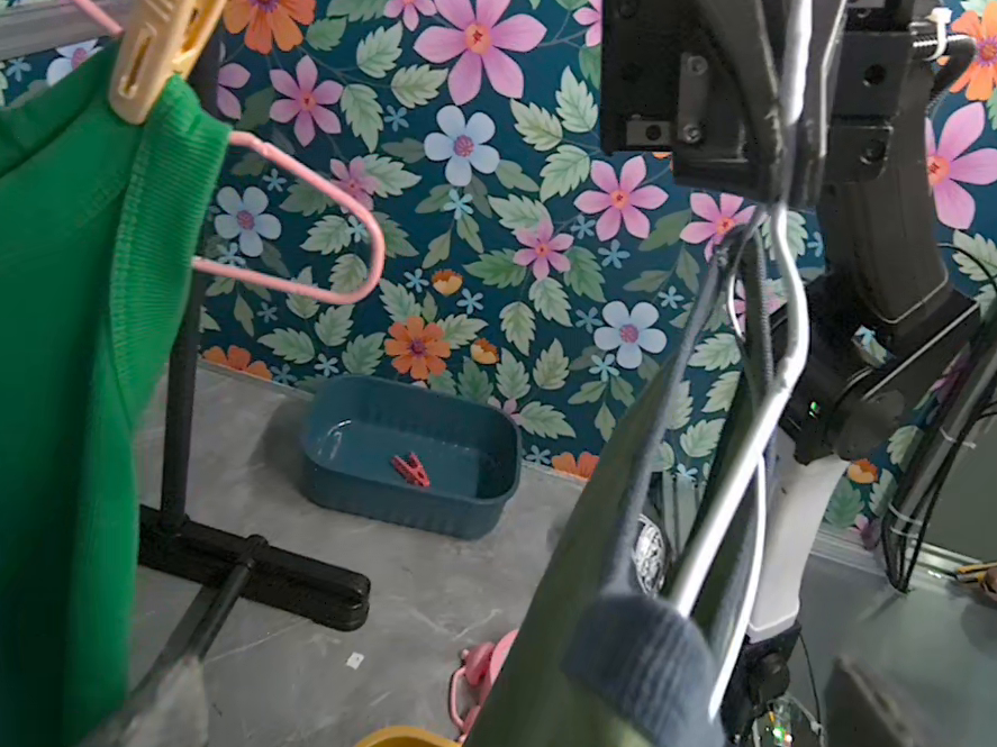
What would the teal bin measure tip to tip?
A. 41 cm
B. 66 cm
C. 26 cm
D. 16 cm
C.

